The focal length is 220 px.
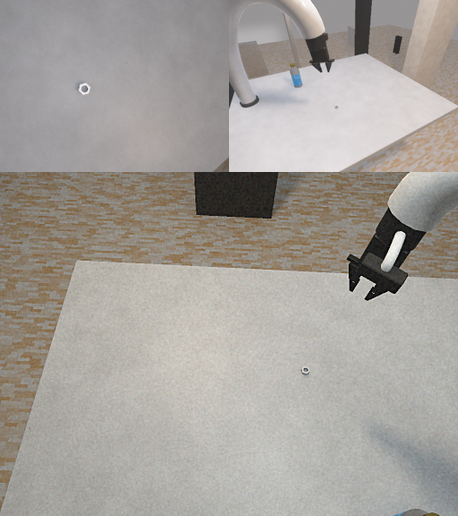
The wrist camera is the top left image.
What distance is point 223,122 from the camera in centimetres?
41.2

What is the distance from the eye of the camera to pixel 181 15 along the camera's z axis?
1.268 ft

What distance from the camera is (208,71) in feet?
1.316

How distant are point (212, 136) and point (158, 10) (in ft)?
0.836

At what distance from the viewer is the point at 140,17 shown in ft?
1.200

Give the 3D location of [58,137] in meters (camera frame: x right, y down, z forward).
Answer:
(-0.085, 0.080, 0.332)

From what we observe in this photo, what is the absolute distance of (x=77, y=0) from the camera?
339 mm

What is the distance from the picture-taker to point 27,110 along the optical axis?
0.320m

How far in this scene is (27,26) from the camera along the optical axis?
0.319 meters

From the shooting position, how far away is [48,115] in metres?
0.328

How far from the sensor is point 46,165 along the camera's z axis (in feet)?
1.073

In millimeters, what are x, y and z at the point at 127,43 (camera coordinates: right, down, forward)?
(22, -69, 360)

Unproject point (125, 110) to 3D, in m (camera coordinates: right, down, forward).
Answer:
(0.017, 0.038, 0.359)
